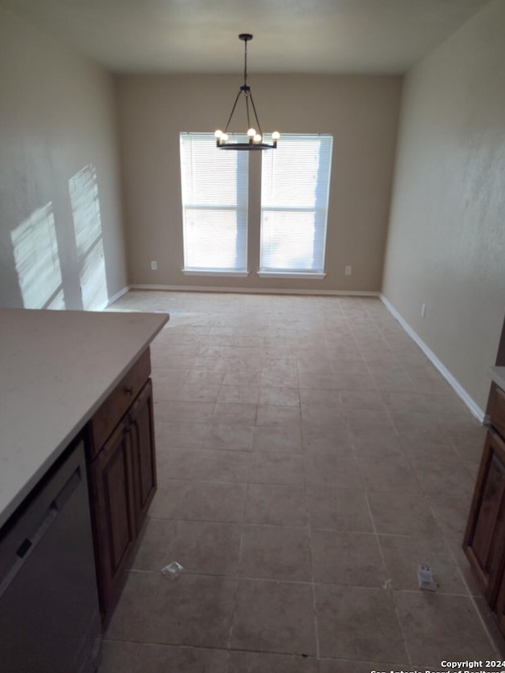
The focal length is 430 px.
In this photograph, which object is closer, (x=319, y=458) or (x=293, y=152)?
(x=319, y=458)

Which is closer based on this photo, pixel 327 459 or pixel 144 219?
pixel 327 459

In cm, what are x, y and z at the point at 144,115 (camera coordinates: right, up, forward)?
(-137, 279, 541)

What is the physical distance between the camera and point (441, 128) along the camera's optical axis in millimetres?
3827

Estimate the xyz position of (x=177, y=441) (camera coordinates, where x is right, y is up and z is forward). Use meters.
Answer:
(-0.46, -0.64, 2.62)

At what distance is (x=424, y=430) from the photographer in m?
2.79

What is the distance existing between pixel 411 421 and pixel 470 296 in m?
1.04

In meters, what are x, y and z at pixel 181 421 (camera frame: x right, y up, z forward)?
(-0.47, -0.56, 2.84)

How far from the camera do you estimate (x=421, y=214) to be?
4.32 metres

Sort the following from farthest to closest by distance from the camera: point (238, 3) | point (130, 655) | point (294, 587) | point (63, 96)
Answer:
point (63, 96)
point (238, 3)
point (294, 587)
point (130, 655)

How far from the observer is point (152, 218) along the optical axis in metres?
5.83

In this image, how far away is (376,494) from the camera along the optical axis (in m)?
2.19

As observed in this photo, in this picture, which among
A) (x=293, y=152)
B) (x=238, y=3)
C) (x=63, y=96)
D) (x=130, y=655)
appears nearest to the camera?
(x=130, y=655)

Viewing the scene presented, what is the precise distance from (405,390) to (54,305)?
3184 mm

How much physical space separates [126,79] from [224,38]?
2.01m

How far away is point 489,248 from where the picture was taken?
113 inches

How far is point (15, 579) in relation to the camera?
87cm

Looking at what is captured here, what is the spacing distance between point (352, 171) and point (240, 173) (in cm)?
144

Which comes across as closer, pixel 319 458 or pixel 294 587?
pixel 294 587

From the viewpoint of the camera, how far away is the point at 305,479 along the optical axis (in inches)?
90.7

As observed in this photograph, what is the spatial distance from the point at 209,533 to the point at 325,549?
0.52 metres

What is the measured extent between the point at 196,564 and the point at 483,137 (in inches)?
128

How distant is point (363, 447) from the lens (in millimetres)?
2597
